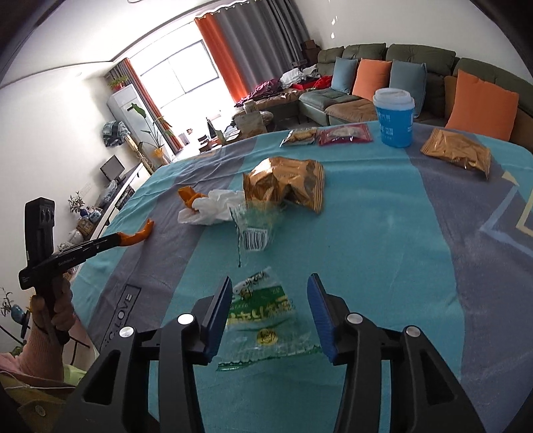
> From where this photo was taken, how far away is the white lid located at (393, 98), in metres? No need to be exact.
0.18 m.
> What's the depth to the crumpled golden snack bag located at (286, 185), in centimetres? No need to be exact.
20 cm.
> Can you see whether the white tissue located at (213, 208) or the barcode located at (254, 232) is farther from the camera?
The white tissue.
